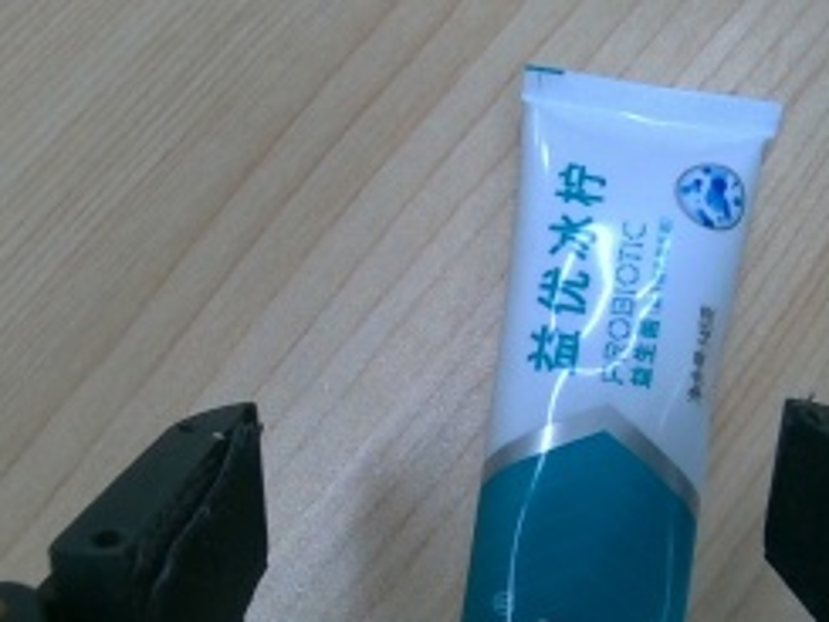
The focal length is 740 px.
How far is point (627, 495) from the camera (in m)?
0.114
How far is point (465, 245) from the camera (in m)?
0.141
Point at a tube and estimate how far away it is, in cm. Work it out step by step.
Location: (641, 153)
Edges: (490, 438), (701, 465)
Apparent size = √((701 - 490)² + (465 - 438)²) = 213 px
Real size ≈ 3.4 cm
Distance from the camera = focal length · real size / apparent size = 740 · 3.4 / 213 = 11.8 cm
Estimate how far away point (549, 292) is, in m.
0.122
